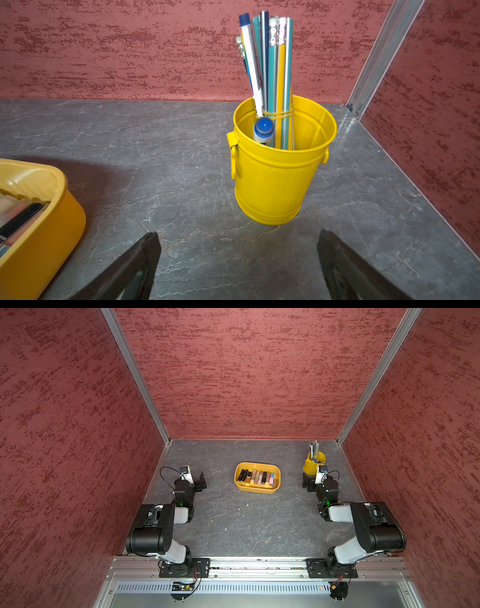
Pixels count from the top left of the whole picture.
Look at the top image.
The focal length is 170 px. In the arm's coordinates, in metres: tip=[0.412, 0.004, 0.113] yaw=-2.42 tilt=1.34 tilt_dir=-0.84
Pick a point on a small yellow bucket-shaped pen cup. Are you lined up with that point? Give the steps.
Small yellow bucket-shaped pen cup: at (275, 182)
Spot straight below the gripper: (238, 292)
Error right in the picture ≈ 0.033 m
Error up in the picture ≈ 0.057 m
Picture right, in the arm's axes = (cos(yaw), sin(yaw)) = (cos(-2.42), sin(-2.42)) = (-0.751, -0.661)
Picture up, in the arm's axes = (-sin(yaw), cos(yaw)) = (0.661, -0.751)
Move = error right × picture right + error up × picture up = 0.033 × (-0.751, -0.661) + 0.057 × (0.661, -0.751) = (0.013, -0.065) m
New position = tip + move = (0.412, 0.004) + (0.013, -0.065) = (0.425, -0.061) m
Length of the move = √(0.013² + (-0.065)²) = 0.066 m
Lined up (within 0.02 m)? 0.066 ≥ 0.02, so no
